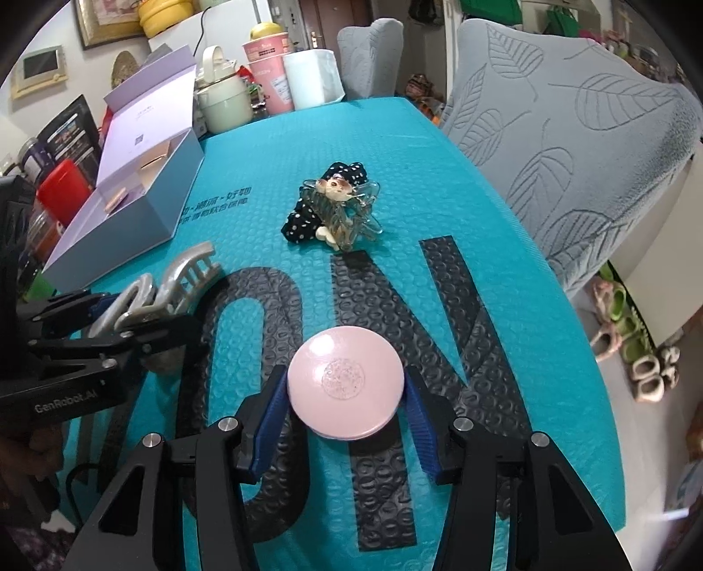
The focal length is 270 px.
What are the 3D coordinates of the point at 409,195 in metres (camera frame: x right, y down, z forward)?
(0.052, -0.085, 0.206)

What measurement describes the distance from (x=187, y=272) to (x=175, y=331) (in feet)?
0.15

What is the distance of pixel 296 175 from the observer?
251 mm

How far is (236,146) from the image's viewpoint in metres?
0.34

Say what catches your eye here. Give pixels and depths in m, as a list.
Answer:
- clip (184, 272): 0.148 m
- round pink compact (345, 382): 0.107 m
- white container (312, 79): 0.349 m
- pale pot (224, 105): 0.366 m

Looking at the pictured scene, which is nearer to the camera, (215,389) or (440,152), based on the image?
(215,389)

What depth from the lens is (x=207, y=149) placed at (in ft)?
1.18

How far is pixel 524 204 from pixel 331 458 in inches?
11.47

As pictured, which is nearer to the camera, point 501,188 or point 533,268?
point 533,268

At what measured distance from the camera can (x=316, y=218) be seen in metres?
0.18

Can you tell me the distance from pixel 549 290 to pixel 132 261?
370 millimetres

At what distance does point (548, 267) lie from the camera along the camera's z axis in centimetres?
14.4

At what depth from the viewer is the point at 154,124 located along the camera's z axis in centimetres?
30.7

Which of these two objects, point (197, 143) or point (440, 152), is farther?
point (197, 143)

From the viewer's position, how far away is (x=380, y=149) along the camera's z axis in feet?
0.85

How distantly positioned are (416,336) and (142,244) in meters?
0.27

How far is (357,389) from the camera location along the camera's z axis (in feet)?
0.34

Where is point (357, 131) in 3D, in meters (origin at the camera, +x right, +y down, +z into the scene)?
(0.015, -0.215, 0.297)
